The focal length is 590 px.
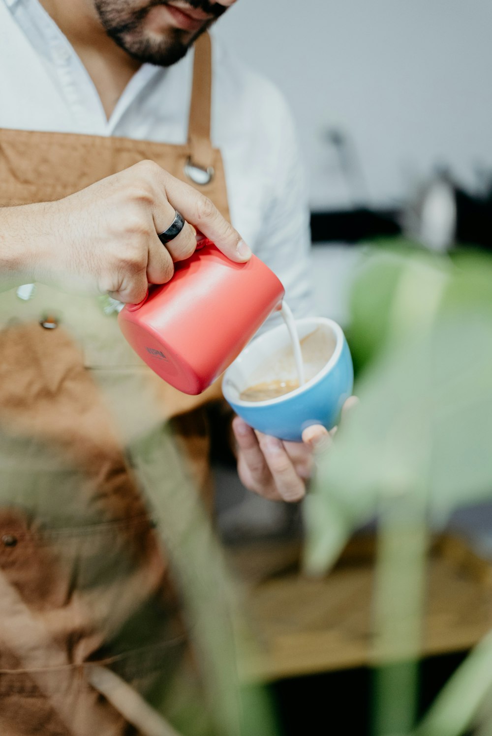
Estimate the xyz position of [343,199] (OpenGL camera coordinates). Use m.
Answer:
(0.27, 0.47, -1.63)

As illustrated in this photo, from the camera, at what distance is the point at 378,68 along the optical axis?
62.0 inches

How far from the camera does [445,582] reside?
4.32ft

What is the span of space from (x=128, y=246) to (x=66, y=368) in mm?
294

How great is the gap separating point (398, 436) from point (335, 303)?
1431 millimetres

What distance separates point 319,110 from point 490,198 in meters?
0.51

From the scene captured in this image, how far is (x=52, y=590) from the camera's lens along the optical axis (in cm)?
71

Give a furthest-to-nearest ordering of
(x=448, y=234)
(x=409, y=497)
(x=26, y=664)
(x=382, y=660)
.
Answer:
(x=448, y=234) → (x=26, y=664) → (x=382, y=660) → (x=409, y=497)

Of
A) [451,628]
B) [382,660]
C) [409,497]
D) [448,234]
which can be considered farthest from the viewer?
[448,234]

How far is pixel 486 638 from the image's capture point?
0.43 m

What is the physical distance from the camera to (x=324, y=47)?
1.52 meters

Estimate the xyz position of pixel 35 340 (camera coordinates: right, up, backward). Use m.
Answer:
(-0.25, 0.03, -0.70)

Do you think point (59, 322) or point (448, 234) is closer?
point (59, 322)

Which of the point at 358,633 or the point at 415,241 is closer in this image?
the point at 358,633

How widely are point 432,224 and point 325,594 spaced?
95cm

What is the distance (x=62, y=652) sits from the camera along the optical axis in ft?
2.31

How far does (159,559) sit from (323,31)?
53.9 inches

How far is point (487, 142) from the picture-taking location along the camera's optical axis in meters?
1.68

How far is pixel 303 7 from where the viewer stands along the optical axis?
148cm

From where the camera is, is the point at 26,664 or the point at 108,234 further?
the point at 26,664

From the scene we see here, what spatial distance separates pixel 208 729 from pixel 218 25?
1456 mm

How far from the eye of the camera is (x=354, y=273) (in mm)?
428

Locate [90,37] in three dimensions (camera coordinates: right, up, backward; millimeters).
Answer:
(-197, 418, -745)
